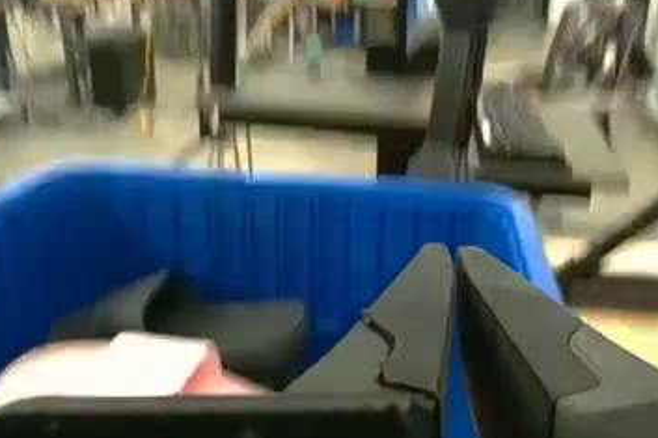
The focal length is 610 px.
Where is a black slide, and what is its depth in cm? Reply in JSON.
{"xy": [254, 330], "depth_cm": 48.0}
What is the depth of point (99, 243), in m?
0.571
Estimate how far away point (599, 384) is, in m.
0.059
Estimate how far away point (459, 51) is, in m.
0.676
